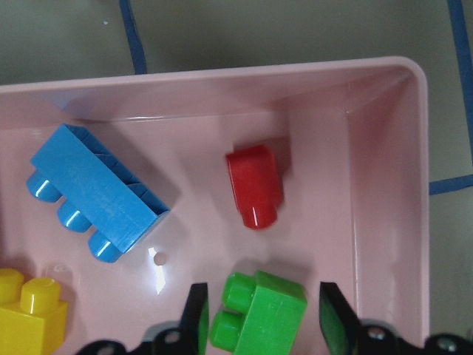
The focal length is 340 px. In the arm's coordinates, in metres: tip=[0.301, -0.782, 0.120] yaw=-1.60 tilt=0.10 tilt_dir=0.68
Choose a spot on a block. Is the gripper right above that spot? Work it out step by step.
Block: pixel (268, 303)
Where the gripper would land: (263, 248)
Offset right in the image ≈ 0.003 m
Offset up in the image ≈ -0.032 m
Image right, in the arm's axes = (cos(yaw), sin(yaw)) = (cos(-1.60), sin(-1.60)) = (-0.029, -1.000)
Image up, in the arm's axes = (-sin(yaw), cos(yaw)) = (1.000, -0.029)
Move = offset right · image right + offset up · image up = 0.003 · (-0.029, -1.000) + (-0.032) · (1.000, -0.029) = (-0.032, -0.002) m
New position = tip + move = (0.301, -0.782) + (-0.032, -0.002) = (0.269, -0.784) m
Distance to move = √((-0.032)² + (-0.002)²) = 0.032 m
Lined up (within 0.02 m)? 0.032 ≥ 0.02, so no
